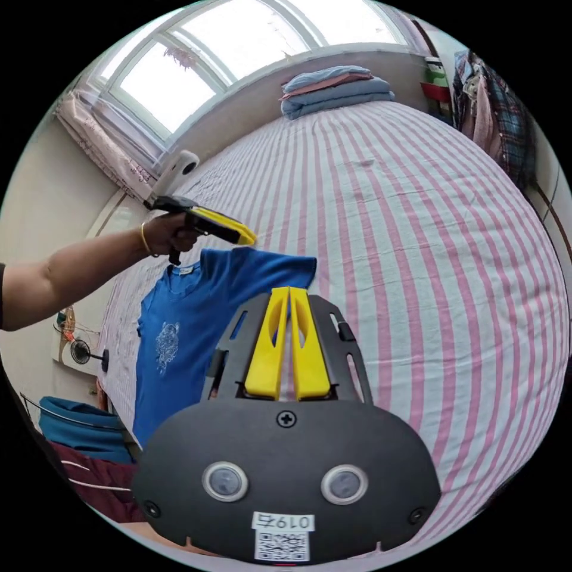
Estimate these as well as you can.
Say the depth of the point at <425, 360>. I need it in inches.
Maybe 5.0 in.
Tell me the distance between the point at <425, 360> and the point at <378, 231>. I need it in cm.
Around 17.6 cm.
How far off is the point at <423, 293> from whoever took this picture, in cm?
Its depth is about 15.4 cm.
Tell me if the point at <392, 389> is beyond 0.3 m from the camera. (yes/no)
no
